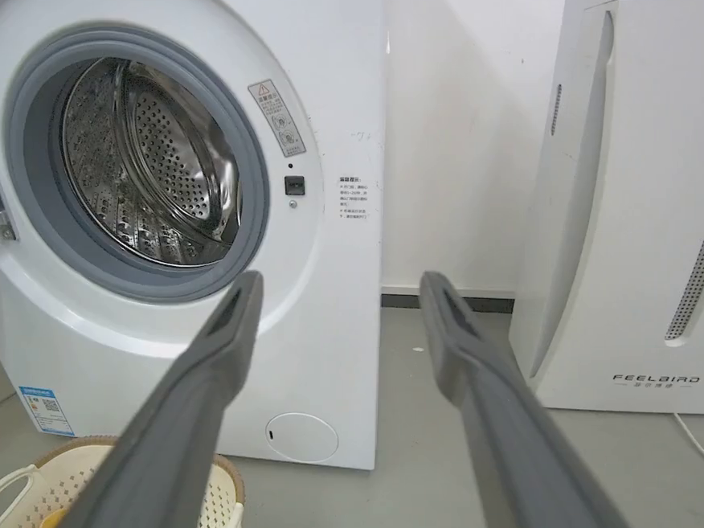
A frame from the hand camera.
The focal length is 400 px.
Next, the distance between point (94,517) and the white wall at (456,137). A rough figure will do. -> ~92 centimeters
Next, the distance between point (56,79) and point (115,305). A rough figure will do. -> ~30 centimeters
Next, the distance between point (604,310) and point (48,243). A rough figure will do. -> ~83 centimeters
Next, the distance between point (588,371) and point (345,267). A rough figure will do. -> ~51 centimeters
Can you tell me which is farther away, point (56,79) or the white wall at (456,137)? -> the white wall at (456,137)
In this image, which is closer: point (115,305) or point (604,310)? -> point (115,305)
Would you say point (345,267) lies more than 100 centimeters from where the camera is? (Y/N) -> N
